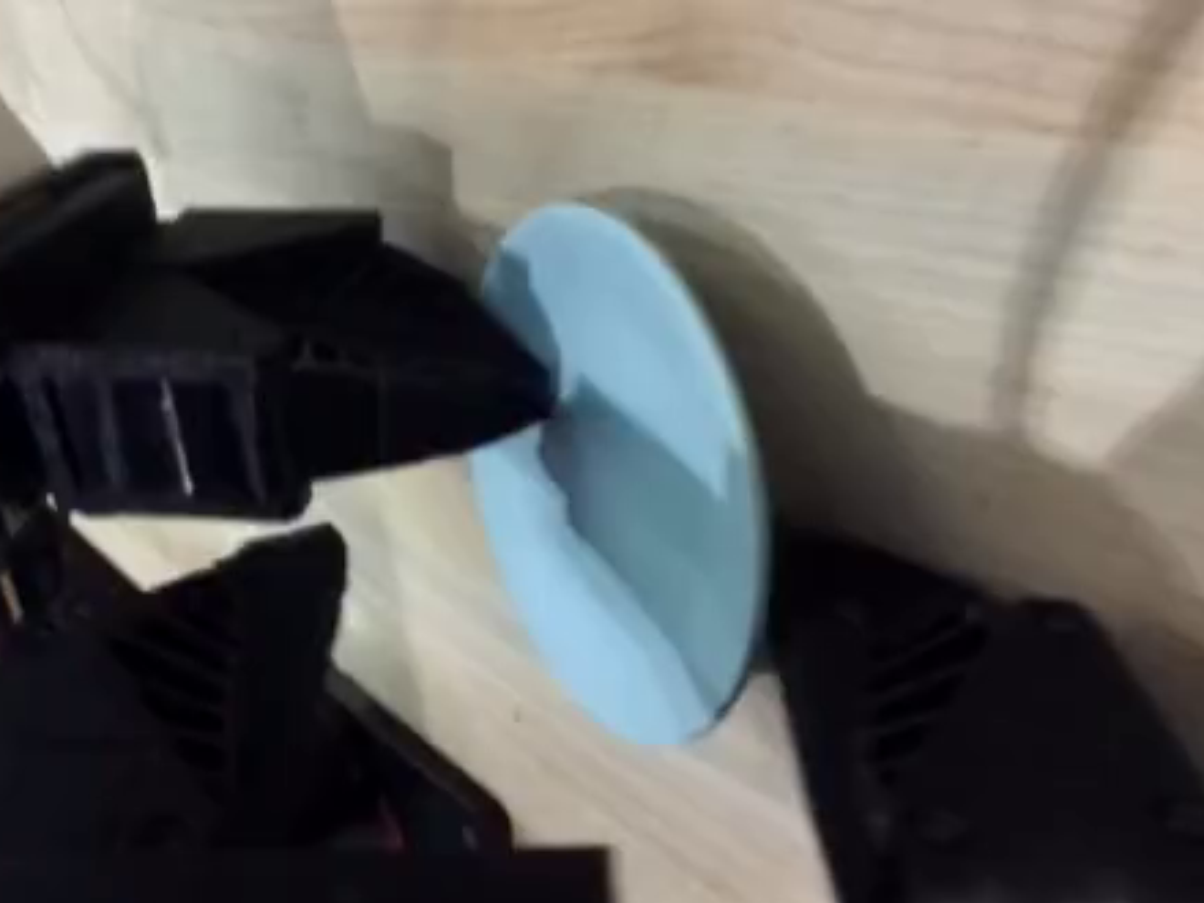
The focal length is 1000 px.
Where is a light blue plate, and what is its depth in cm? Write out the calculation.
Position in the image: (622, 491)
Endpoints: (550, 206), (683, 740)
Apparent size = √((683 - 550)² + (740 - 206)²) = 550 px
True size ≈ 11.1 cm
Distance from the camera = focal length × true size / apparent size = 1000 × 11.1 / 550 = 20.2 cm
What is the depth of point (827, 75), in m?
0.163
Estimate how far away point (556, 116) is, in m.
0.208
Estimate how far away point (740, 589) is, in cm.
18.1
